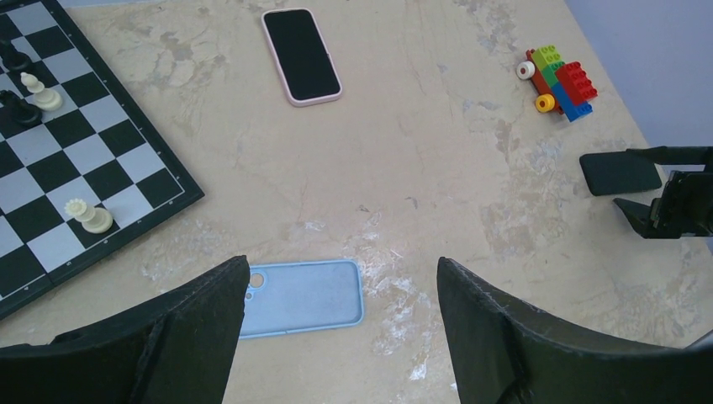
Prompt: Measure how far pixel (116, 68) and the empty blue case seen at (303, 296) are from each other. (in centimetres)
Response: roughly 35.8 centimetres

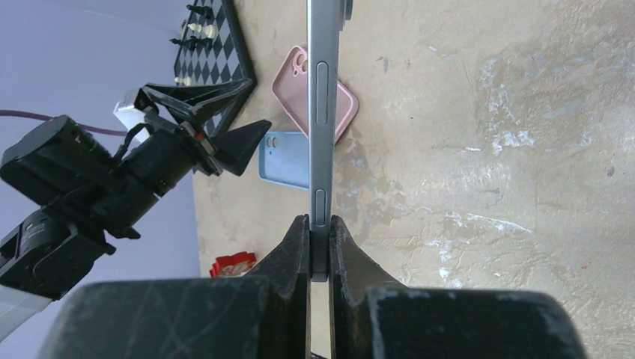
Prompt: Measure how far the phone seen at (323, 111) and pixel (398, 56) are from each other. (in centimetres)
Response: roughly 26.1 centimetres

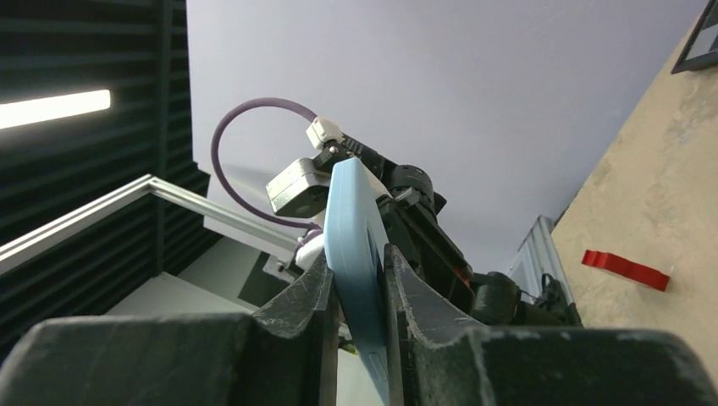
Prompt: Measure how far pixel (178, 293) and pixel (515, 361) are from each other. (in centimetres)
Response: roughly 363.4 centimetres

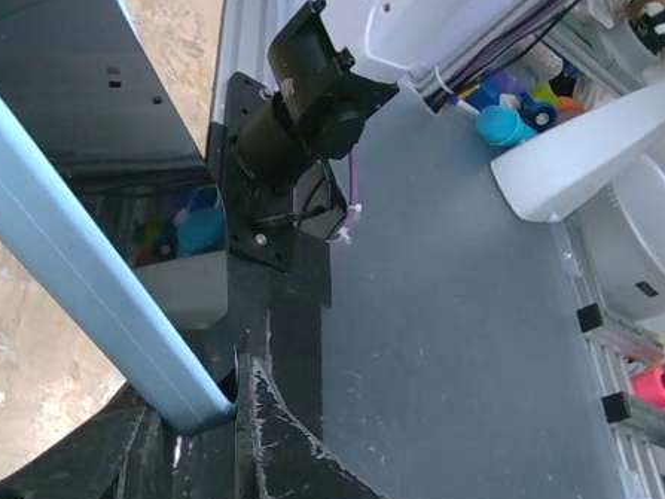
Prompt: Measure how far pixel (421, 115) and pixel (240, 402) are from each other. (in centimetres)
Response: roughly 72.7 centimetres

